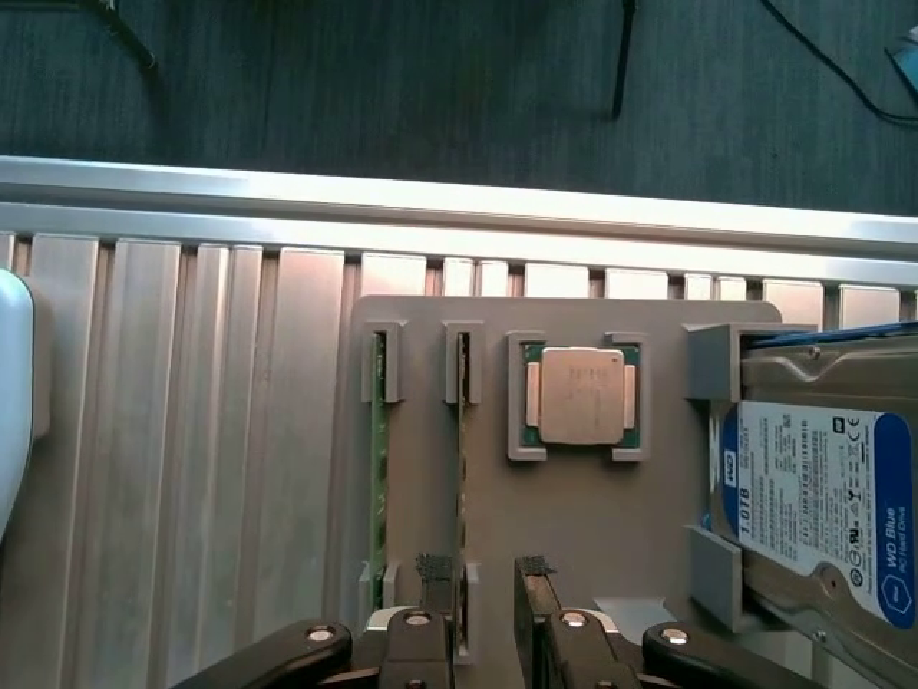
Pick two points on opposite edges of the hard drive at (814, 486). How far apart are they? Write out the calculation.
Actual span ≈ 10.4 cm
Edges: (814, 333), (814, 639)
Apparent span = 639 - 333 = 306 px
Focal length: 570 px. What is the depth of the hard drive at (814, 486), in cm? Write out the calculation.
Distance = focal length * actual span / apparent span = 570 * 10.4 / 306 = 19.4 cm
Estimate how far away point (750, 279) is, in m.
0.28
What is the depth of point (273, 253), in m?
0.28
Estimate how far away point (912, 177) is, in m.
1.20
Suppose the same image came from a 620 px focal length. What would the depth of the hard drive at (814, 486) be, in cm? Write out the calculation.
Distance = focal length * actual span / apparent span = 620 * 10.4 / 306 = 21.1 cm
